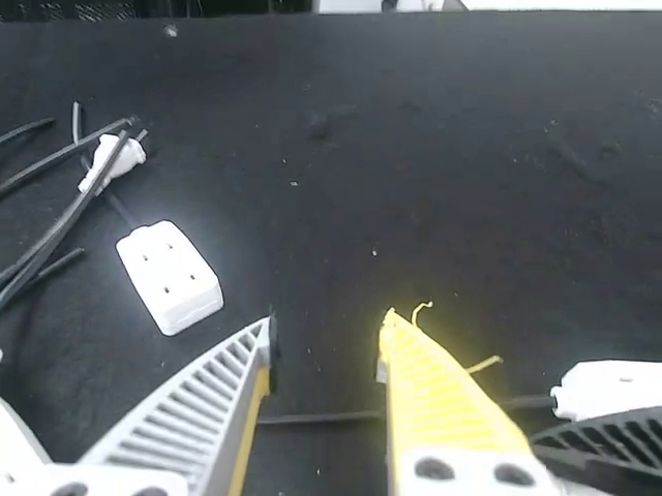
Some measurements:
**If I'm looking through this camera, how far away is the white outlet socket?**
Roughly 202 mm.

**Please tell me how long the white outlet socket is.**
Roughly 54 mm.

**Determine the physical width of the white outlet socket.**
Something like 32 mm.

